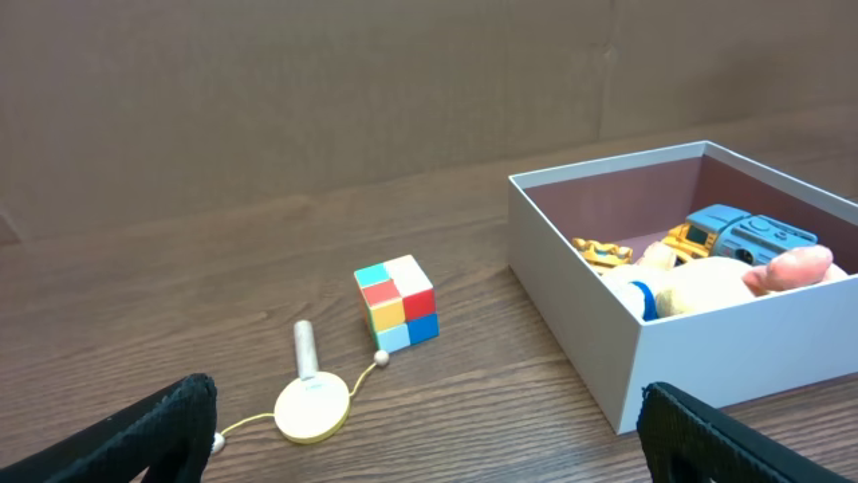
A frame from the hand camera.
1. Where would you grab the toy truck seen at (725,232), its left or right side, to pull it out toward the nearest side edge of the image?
Right.
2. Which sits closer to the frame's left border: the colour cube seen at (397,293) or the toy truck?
The colour cube.
